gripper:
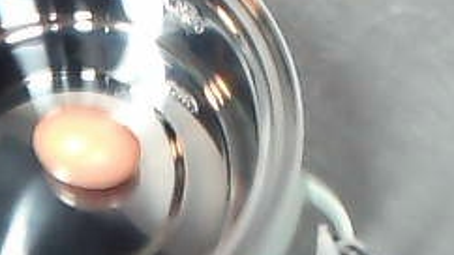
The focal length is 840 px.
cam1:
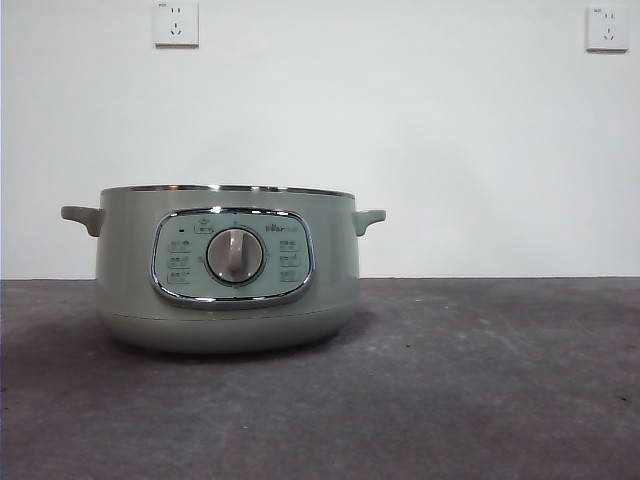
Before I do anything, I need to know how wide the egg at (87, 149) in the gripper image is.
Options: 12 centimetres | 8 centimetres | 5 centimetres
5 centimetres

